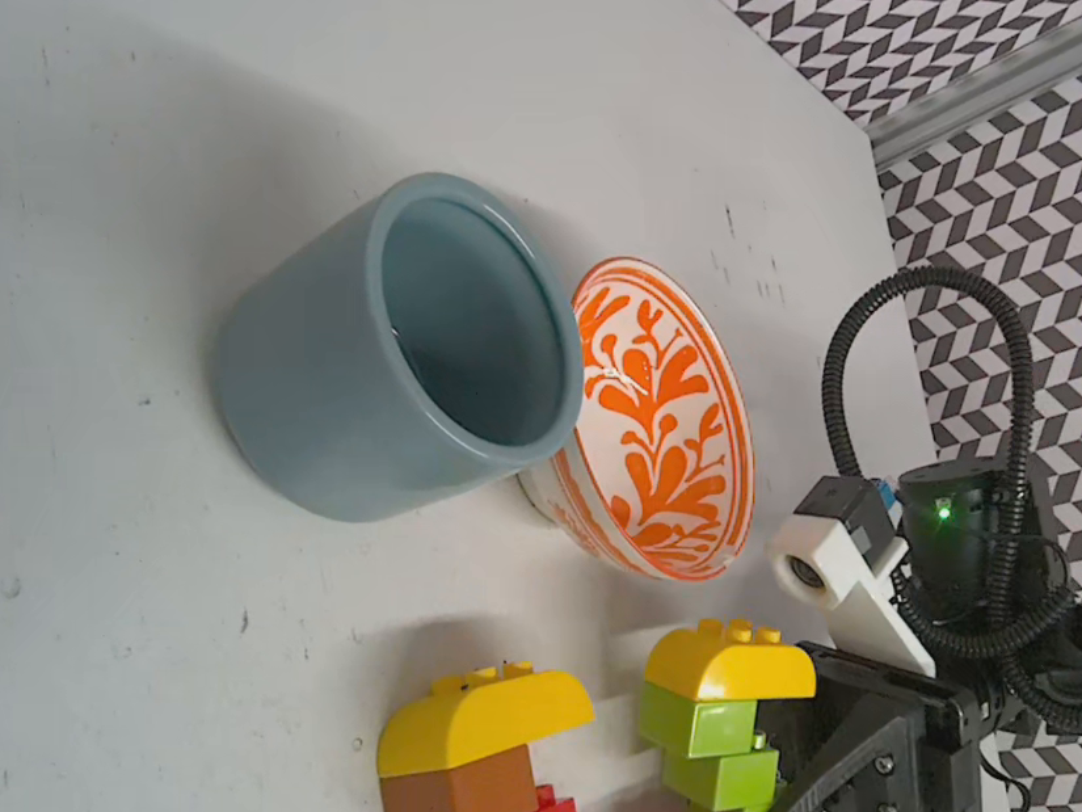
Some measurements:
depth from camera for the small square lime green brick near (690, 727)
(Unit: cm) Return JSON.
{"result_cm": 32.3}

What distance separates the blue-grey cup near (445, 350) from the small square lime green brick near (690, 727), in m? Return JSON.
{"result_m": 0.151}

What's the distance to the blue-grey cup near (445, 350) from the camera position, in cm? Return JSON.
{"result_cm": 28.3}

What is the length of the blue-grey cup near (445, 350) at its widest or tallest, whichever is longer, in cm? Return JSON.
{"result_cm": 10.2}

